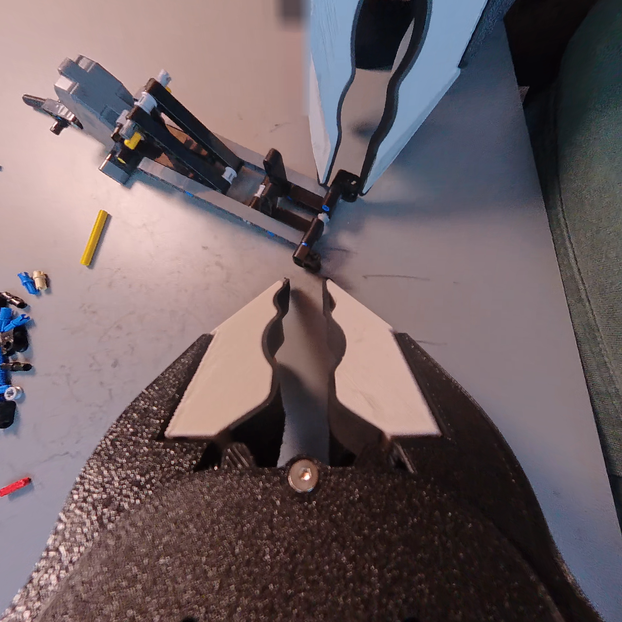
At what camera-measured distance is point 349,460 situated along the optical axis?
0.135 metres

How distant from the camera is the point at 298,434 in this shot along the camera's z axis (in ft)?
0.460

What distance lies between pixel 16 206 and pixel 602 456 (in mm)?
385

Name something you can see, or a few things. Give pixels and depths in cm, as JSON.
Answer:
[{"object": "dull green cushion", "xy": [592, 235], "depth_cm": 12.1}]

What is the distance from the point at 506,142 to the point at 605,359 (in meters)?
0.134

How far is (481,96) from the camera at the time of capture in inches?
6.66

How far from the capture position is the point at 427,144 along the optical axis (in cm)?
16.7

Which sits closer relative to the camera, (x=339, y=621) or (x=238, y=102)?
(x=339, y=621)

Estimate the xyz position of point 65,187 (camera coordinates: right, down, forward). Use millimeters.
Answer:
(-177, -89, 188)

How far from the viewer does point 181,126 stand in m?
0.144

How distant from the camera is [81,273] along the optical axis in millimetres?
173

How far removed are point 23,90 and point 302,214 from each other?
0.851 ft

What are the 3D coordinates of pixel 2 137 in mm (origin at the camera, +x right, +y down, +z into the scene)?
(-241, -135, 203)

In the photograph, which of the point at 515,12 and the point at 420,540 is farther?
the point at 515,12

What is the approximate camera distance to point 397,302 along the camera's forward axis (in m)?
0.149

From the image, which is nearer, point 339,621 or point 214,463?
point 339,621

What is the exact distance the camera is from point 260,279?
161mm

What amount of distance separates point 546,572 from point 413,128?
158mm
